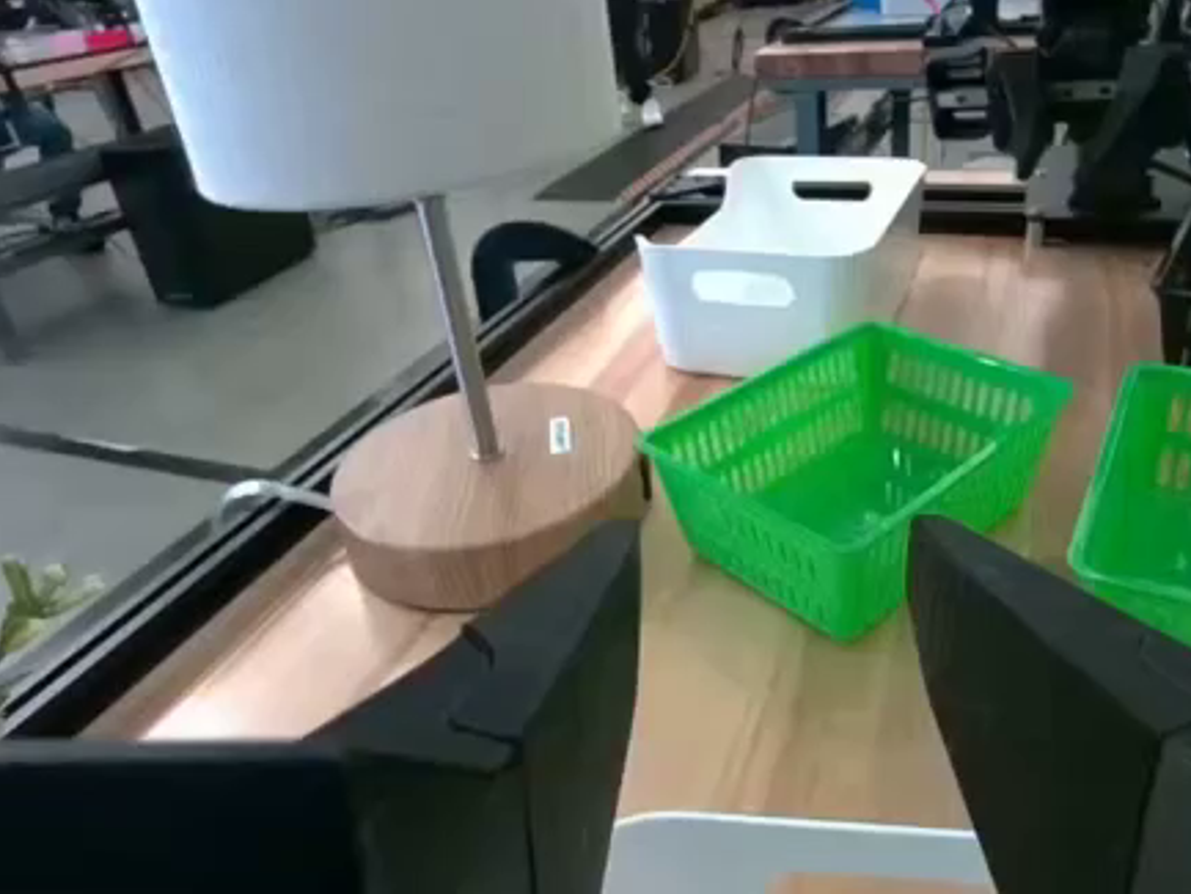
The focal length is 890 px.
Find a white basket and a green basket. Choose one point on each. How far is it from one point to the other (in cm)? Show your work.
White basket: pixel (793, 265), depth ~ 46.2 cm
Green basket: pixel (892, 427), depth ~ 45.1 cm
Gap across the image ~ 9.7 cm
Depth gap = 46.2 - 45.1 = 1.1 cm
Total distance = sqrt(gap across the image**2 + depth gap**2) = sqrt(9.7**2 + 1.1**2) = 9.8 cm
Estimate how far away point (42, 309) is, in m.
3.496
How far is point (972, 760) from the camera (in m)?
0.087
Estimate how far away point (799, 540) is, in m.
0.317
